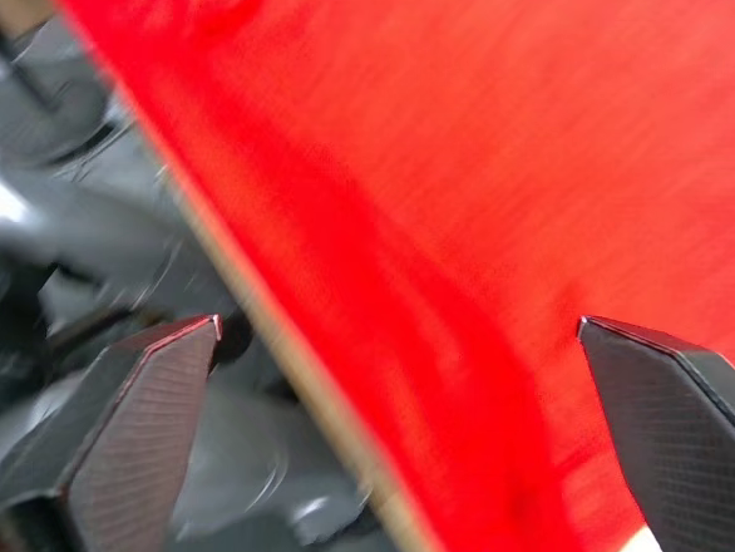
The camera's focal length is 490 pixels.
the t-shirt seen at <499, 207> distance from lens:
0.193m
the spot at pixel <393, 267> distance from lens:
0.192m
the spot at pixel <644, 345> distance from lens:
0.080m
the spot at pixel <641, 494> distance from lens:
0.081m
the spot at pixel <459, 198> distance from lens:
0.200m
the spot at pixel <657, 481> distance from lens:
0.076m
